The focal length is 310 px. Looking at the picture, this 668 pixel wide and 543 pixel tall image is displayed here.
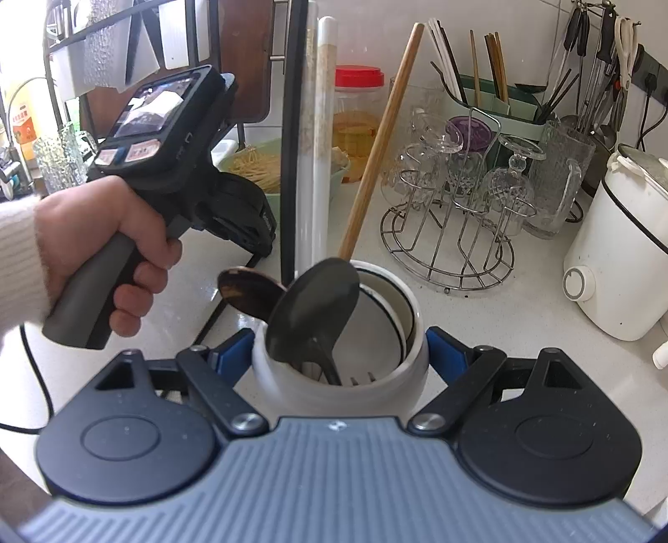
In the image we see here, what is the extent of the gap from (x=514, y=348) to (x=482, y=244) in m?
0.146

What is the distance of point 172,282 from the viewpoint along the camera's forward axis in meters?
0.297

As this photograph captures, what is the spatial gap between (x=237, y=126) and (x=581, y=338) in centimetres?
62.1

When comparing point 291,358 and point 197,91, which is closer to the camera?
point 291,358

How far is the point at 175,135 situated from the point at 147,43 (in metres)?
0.315

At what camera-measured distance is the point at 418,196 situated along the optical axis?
37.5 centimetres

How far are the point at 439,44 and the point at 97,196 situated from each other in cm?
40.1

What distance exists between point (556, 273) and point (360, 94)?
35.4 centimetres

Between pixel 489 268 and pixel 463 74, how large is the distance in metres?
0.323

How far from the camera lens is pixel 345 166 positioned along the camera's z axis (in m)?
0.357

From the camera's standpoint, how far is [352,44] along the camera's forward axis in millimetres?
404

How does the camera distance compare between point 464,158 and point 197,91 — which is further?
point 464,158

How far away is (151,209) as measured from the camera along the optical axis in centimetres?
16.0

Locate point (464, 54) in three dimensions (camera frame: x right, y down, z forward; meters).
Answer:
(0.204, -0.328, 0.391)

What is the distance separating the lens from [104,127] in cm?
41.5

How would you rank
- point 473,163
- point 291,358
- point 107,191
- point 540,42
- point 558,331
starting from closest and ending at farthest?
point 291,358 → point 107,191 → point 558,331 → point 473,163 → point 540,42

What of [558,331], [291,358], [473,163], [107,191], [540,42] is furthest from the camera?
[540,42]

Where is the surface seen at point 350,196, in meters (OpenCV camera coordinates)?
(0.017, -0.084, 0.425)

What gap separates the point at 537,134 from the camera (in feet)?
1.167

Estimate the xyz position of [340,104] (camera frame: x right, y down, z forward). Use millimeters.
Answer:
(4, -212, 392)

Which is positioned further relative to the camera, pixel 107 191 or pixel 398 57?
pixel 398 57

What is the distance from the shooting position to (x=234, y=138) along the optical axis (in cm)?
52.6

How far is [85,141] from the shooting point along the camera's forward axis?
1.206ft
